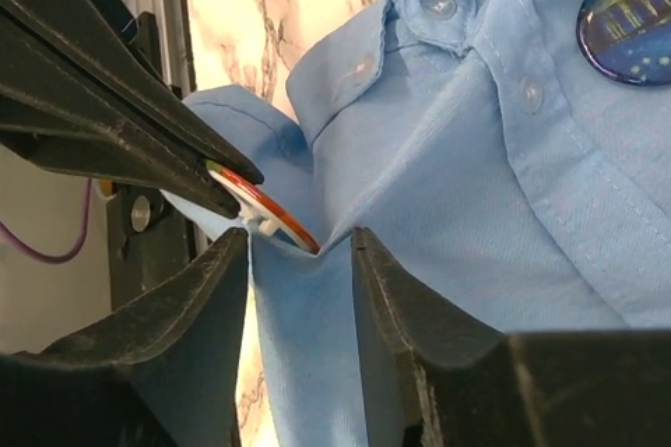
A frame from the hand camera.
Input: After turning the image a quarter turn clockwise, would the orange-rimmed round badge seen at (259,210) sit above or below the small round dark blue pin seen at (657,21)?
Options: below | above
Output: above
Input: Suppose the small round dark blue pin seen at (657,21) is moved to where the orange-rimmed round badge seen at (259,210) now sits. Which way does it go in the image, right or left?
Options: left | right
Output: left
